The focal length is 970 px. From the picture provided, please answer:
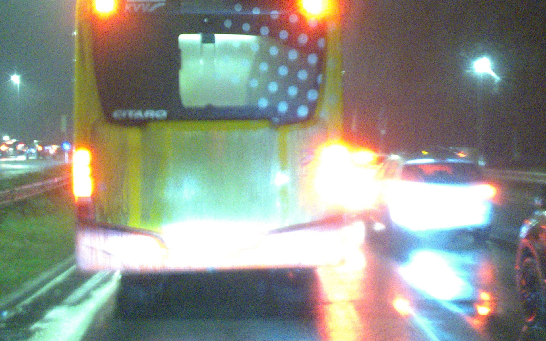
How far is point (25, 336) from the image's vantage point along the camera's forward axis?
8060mm

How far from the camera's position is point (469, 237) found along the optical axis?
15319 millimetres

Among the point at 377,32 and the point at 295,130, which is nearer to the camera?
the point at 295,130

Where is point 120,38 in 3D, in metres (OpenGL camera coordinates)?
(-1.35, 1.15, -8.75)

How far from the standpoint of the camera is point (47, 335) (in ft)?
26.8

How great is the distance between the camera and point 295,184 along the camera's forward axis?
28.8ft

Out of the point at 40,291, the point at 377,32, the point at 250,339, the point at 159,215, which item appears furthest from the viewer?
the point at 377,32

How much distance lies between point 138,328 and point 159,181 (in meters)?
1.32

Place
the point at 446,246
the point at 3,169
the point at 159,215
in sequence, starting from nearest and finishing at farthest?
the point at 159,215, the point at 446,246, the point at 3,169

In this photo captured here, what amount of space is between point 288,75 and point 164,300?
298 cm

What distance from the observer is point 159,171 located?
8755 mm

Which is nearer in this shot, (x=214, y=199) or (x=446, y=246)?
(x=214, y=199)

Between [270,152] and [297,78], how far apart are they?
0.72m

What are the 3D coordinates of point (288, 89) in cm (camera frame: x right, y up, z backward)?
(16, 70, -879)

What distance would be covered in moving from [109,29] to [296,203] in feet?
7.52

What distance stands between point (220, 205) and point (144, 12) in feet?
6.05

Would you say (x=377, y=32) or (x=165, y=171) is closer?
(x=165, y=171)

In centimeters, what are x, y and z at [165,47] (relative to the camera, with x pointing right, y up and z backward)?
(-95, 107, -875)

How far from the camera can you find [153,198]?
28.7 ft

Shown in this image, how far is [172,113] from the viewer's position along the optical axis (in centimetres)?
874

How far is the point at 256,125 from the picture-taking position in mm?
8786

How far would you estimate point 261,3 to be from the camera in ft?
28.8

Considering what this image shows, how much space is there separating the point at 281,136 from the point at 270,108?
0.28 meters
